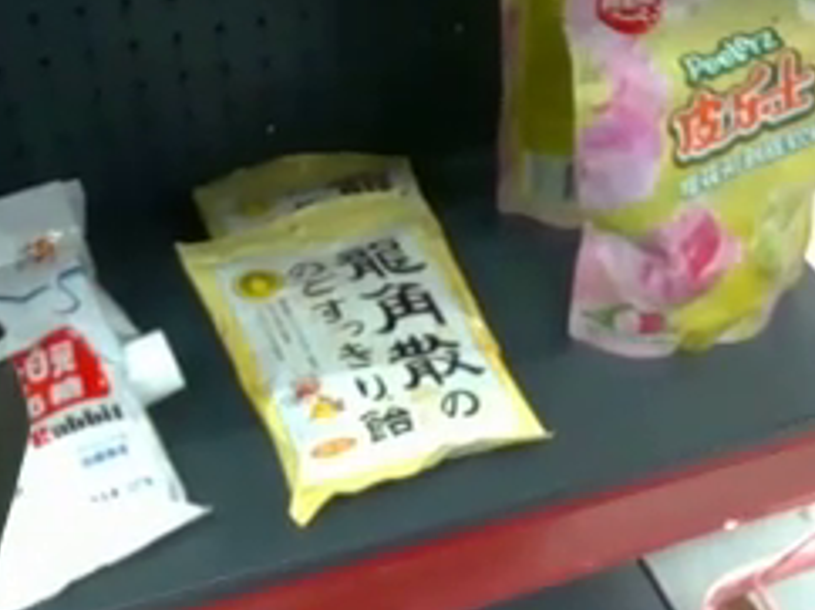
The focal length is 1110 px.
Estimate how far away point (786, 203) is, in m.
0.55
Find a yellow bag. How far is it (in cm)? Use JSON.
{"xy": [335, 298], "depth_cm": 57.2}
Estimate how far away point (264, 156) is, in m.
0.68
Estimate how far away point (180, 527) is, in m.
0.51
